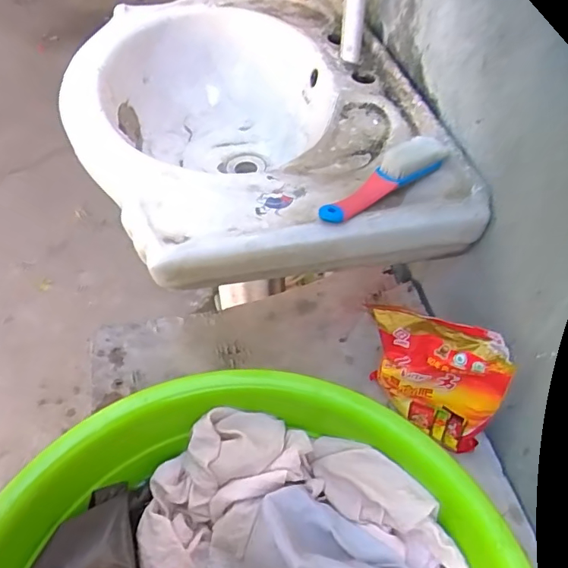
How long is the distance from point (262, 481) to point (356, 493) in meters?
0.081

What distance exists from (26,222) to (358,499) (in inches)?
62.45

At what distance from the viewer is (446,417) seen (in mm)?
531

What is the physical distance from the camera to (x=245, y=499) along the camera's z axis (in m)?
0.419

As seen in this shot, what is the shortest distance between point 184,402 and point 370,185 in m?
0.267

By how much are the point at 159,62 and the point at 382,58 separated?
1.079 ft

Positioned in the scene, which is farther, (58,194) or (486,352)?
(58,194)

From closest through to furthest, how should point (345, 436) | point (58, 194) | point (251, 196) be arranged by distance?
point (345, 436), point (251, 196), point (58, 194)

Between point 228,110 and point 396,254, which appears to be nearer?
point 396,254

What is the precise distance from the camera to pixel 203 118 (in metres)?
0.791

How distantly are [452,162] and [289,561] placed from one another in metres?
0.396

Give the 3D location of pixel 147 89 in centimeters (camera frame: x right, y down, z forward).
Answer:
(-20.6, -29.4, 75.7)

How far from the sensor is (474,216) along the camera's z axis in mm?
476

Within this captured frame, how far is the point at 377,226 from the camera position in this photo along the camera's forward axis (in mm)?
471

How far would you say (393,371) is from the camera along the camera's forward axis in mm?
540

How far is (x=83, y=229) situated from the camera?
5.291 ft

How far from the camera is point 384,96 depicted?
610 millimetres

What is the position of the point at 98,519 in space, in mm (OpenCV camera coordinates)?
(-158, 200, 426)

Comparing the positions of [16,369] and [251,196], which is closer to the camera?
[251,196]

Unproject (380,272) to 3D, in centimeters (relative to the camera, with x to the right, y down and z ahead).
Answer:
(13.2, -1.5, 68.7)

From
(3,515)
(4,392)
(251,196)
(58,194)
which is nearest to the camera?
(3,515)

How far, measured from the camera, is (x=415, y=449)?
41.2 cm

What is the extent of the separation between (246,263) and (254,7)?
51.1 cm
